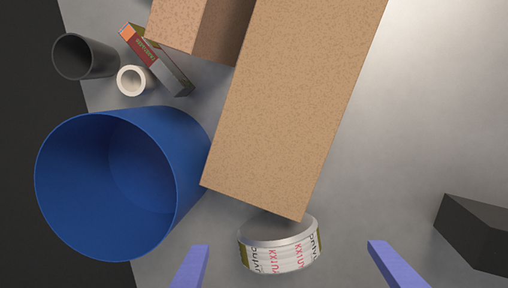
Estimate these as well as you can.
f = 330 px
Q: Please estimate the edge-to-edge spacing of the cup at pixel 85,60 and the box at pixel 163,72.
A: 0.024 meters
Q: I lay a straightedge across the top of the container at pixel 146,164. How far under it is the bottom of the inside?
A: 0.111 meters
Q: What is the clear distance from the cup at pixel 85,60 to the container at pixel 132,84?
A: 0.014 meters
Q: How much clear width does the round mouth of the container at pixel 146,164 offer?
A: 0.130 meters
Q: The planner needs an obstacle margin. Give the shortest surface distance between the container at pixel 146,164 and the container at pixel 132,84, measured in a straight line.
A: 0.012 meters
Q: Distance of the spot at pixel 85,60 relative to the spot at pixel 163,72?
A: 0.109 meters
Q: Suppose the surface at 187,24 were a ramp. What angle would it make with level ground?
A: 0 degrees
